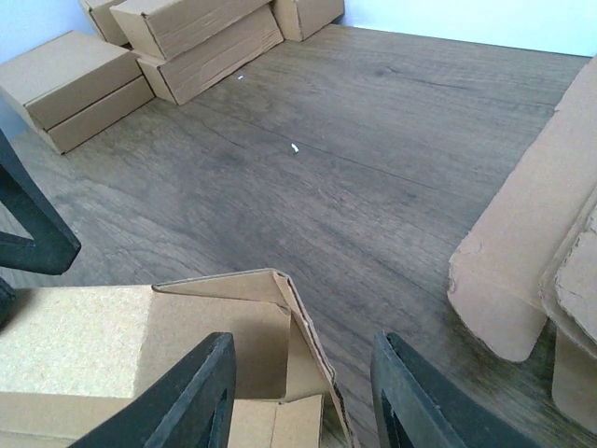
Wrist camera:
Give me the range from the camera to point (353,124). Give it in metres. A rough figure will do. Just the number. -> 0.35
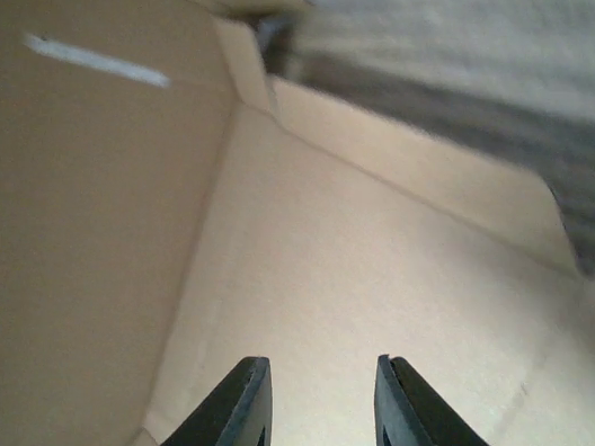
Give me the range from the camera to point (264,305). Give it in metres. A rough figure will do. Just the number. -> 0.19
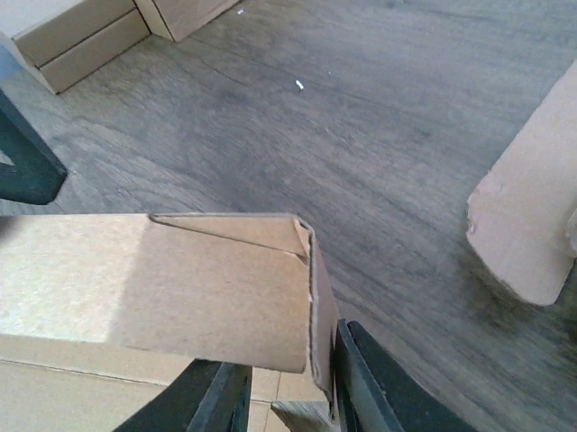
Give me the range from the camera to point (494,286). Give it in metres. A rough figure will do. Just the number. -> 0.18
